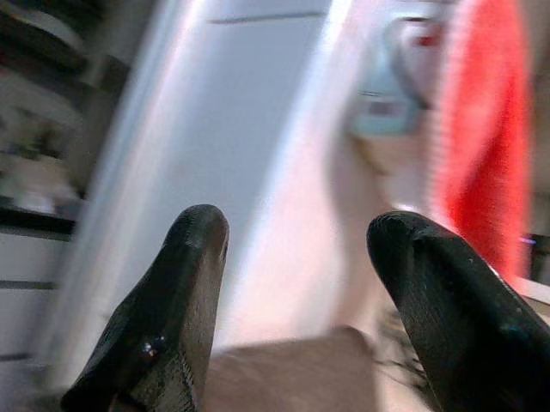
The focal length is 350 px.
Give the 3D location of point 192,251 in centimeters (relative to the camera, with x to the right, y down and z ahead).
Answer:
(-1.7, 1.0, 7.1)

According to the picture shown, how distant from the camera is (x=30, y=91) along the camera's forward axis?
87.2 cm

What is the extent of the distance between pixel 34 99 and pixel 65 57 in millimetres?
130

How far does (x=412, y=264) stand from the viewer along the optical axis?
0.259 feet

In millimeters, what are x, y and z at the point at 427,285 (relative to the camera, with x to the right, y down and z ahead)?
(32, 18, 72)

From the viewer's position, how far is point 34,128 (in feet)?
2.893

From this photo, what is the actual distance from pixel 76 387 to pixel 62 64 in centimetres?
104.4

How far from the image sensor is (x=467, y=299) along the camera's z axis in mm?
60

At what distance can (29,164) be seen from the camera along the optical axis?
87.3 centimetres

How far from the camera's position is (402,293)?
0.279ft

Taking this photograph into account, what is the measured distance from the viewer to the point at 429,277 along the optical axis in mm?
71

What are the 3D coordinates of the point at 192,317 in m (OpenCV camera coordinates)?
(-0.015, 0.021, 0.063)

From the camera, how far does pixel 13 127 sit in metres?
0.866

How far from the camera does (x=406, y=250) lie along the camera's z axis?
8.2 cm
